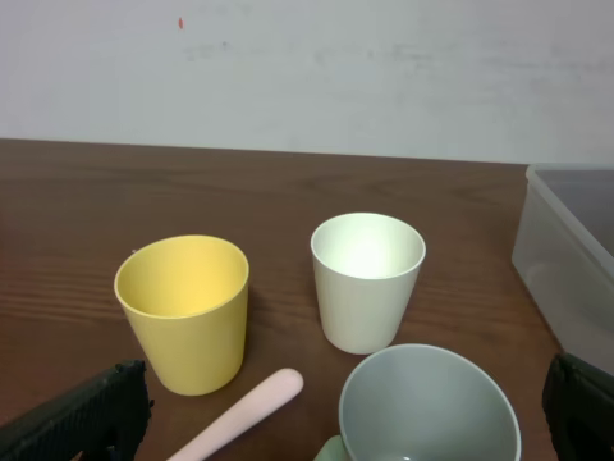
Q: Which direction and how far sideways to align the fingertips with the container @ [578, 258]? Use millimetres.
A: 165 right
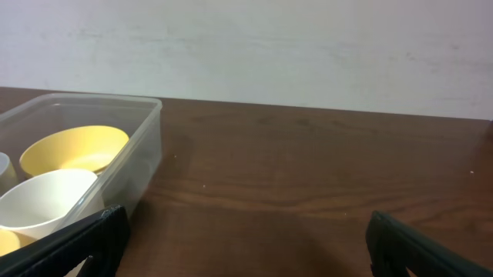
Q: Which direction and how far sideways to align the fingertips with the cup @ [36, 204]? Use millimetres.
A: 213 left
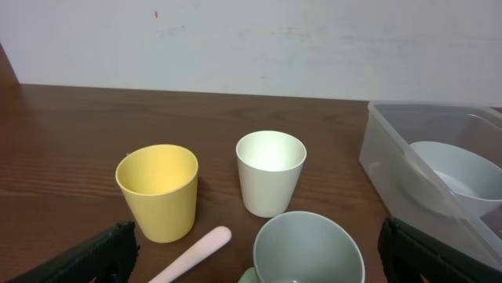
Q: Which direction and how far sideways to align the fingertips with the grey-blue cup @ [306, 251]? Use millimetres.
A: 47 right
